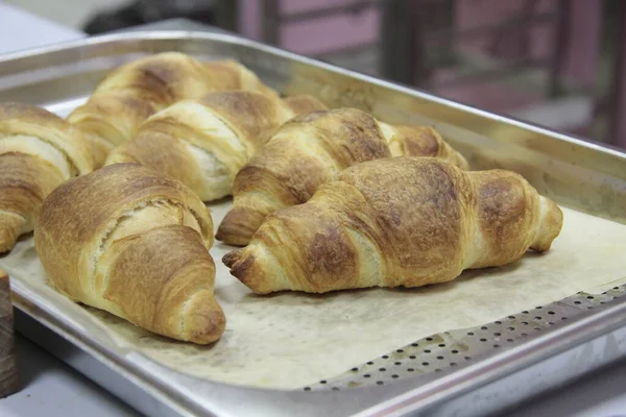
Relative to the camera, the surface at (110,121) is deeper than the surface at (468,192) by 13.9 centimetres.
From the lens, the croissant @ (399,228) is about 69.9 centimetres away.
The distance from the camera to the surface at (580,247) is 75.2 centimetres.
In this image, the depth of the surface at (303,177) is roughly 75.5 centimetres.
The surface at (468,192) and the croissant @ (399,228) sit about 4.3 centimetres from each other.
